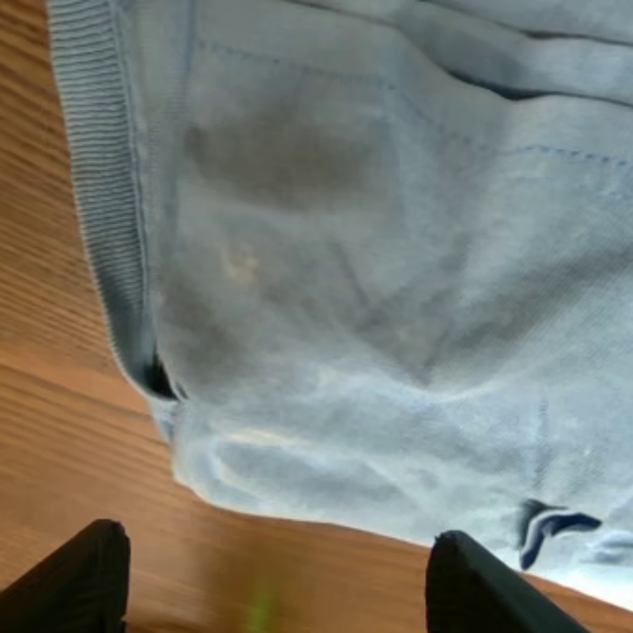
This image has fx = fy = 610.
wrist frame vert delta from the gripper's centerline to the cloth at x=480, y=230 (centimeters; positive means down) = -3.1
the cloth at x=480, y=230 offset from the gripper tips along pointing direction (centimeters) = 7.1
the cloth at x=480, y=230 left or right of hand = right
